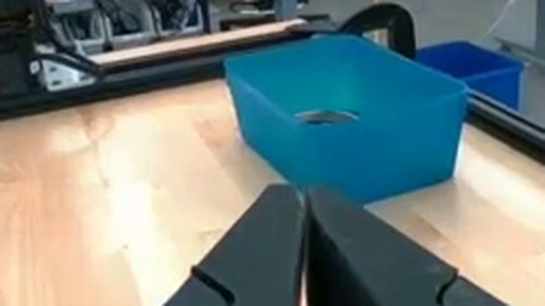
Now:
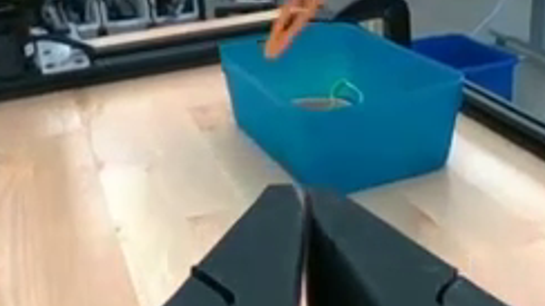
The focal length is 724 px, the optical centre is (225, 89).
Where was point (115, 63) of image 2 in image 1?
[120, 79]
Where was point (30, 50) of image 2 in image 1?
[35, 67]
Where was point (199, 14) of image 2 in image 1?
[204, 27]
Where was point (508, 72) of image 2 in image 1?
[514, 79]
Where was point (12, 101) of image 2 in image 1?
[18, 119]
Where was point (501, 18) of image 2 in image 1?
[506, 26]
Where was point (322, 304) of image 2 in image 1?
on the gripper
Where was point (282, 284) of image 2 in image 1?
on the gripper
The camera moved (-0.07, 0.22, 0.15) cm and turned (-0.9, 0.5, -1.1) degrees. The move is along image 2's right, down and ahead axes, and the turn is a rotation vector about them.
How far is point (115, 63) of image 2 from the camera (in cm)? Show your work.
Match in image 1: (120, 79)
Lens distortion: small
Corrected for the turn = (120, 79) rotated by (0.9, -0.5, 1.1) degrees = (114, 66)
Parallax in y = 66 - 63 = 3 px, too small to triangulate
Depth ≈ 75.8 cm
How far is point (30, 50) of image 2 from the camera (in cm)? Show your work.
Match in image 1: (35, 67)
Lens distortion: small
Corrected for the turn = (35, 67) rotated by (0.9, -0.5, 1.1) degrees = (29, 52)
Parallax in y = 52 - 50 = 2 px, too small to triangulate
Depth ≈ 75.4 cm
